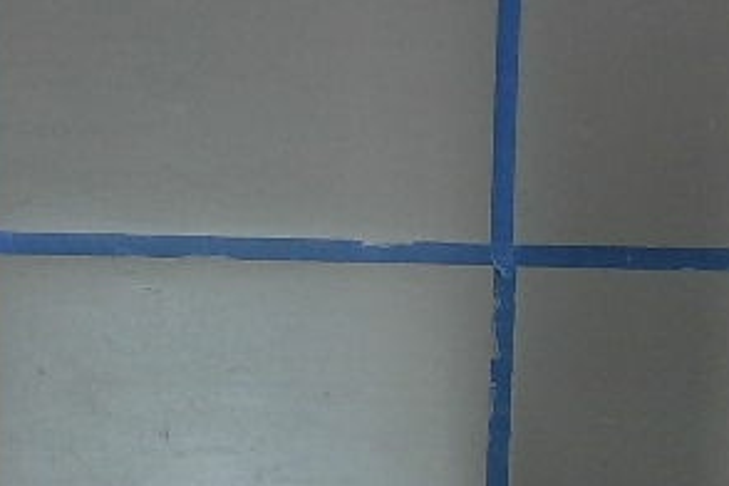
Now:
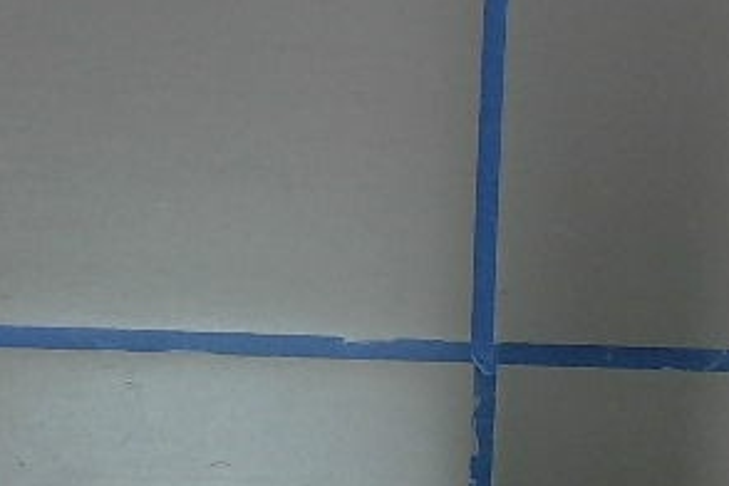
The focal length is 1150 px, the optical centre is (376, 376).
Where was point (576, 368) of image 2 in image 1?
[596, 269]
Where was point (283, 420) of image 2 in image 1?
[303, 324]
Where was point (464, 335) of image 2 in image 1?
[484, 238]
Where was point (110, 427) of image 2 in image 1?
[129, 333]
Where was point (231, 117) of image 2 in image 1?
[249, 20]
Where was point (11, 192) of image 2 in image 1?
[29, 97]
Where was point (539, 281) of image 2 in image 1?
[558, 182]
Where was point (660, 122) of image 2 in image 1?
[679, 20]
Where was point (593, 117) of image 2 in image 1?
[612, 16]
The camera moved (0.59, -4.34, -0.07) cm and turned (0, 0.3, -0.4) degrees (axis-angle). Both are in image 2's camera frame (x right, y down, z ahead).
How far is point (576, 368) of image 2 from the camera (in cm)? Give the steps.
In image 1: (596, 269)
Lens distortion: small
Without the rotation = (596, 269) rotated by (0, -0.3, 0.4) degrees = (591, 271)
Parallax in y = 271 - 368 = -97 px
Pixels from centre = 271 - 376 = -105 px
Depth = (focal length · move down - pixels from centre · move ahead) / parallax = (1150 · (-4.34) - (-105) · (-0.07)) / (-97) = (-4991 - 7.35) / (-97) = -4998.35 / (-97) = 51.5 cm
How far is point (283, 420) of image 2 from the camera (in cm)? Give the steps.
In image 1: (303, 324)
Lens distortion: small
Without the rotation = (303, 324) rotated by (0, -0.3, 0.4) degrees = (297, 323)
Parallax in y = 323 - 420 = -97 px
Pixels from centre = 323 - 376 = -53 px
Depth = (focal length · move down - pixels from centre · move ahead) / parallax = (1150 · (-4.34) - (-53) · (-0.07)) / (-97) = (-4991 - 3.71) / (-97) = -4994.71 / (-97) = 51.5 cm
